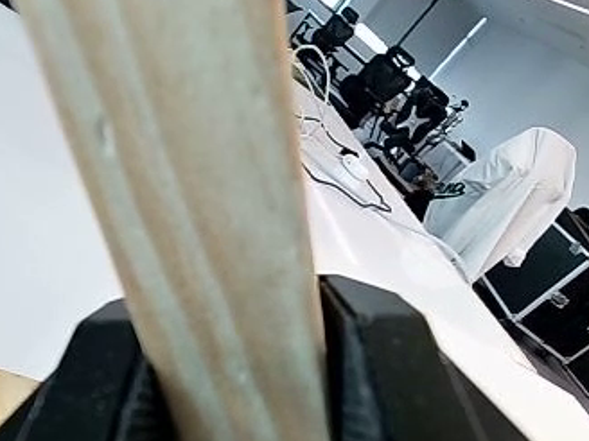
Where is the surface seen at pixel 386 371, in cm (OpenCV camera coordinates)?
(1.1, 1.8, 6.6)

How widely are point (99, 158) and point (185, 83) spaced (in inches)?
0.53

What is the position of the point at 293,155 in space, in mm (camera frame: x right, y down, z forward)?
(0, -8, 64)

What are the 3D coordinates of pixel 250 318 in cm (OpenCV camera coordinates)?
(-0.6, 1.2, 6.7)

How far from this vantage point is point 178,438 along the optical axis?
7.5 cm

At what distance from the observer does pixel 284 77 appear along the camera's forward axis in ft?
0.201

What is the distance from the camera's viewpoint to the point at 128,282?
0.066m

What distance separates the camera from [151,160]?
0.202 ft

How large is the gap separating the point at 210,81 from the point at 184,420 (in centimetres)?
4.5

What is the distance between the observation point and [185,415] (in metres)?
0.072

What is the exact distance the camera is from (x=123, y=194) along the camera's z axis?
0.207ft

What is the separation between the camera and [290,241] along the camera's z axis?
0.066 meters

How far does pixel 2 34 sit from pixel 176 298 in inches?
17.91

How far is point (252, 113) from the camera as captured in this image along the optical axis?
0.061 meters

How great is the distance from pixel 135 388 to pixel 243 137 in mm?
33

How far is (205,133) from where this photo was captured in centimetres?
6.1
